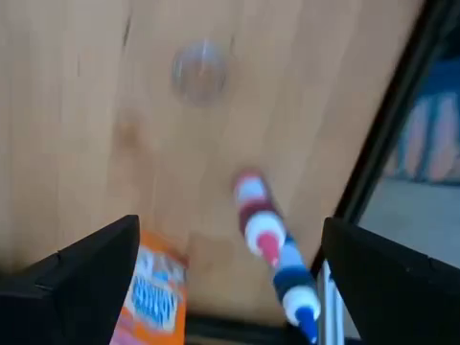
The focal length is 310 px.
Operator: The bottle near (273,251): lateral and vertical shift needed to align the TCP?
Robot: The alignment correction needed for the bottle near (273,251) in the gripper's frame is 1.5 inches to the right and 2.5 inches down.
Operator: Tell me the along-axis distance from the gripper's tips to the bottle near (273,251).
Robot: Depth-wise, along the approach, the bottle near (273,251) lies in front of the fingers by 3.2 inches.
